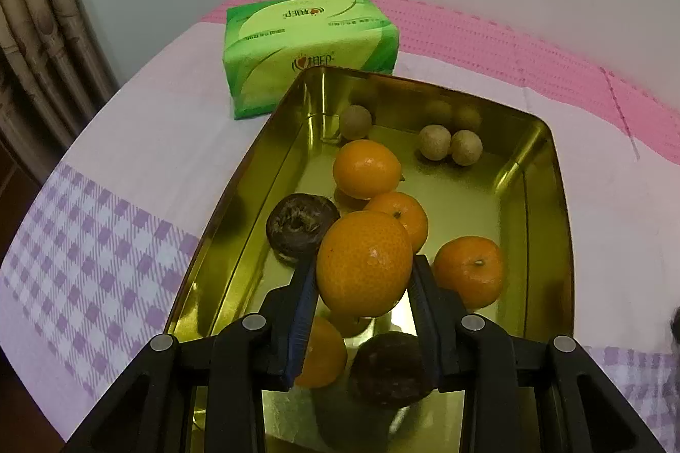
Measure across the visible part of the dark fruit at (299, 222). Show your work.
Physical span ≈ 3.9 cm
Endpoints: (278, 254), (318, 195)
Span in pixels = sqrt((318 - 278)^2 + (254 - 195)^2) = 71 px
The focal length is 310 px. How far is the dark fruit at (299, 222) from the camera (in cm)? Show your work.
Depth = focal length * physical span / span in pixels = 310 * 3.9 / 71 = 17.0 cm
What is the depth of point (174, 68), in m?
0.281
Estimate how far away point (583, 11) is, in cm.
30.5
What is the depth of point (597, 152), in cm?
24.6
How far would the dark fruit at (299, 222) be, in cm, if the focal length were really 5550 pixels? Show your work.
Depth = focal length * physical span / span in pixels = 5550 * 3.9 / 71 = 304.9 cm
